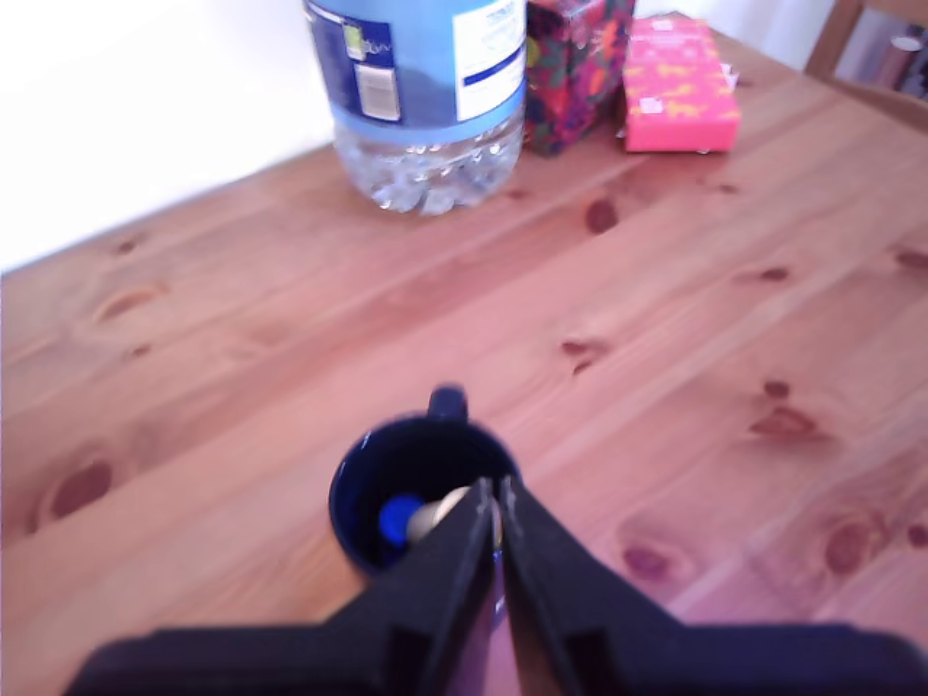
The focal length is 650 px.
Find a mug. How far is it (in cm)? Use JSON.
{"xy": [416, 457], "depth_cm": 31.3}
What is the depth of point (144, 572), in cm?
35.2
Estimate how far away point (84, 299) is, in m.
0.479
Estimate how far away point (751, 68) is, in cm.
64.8
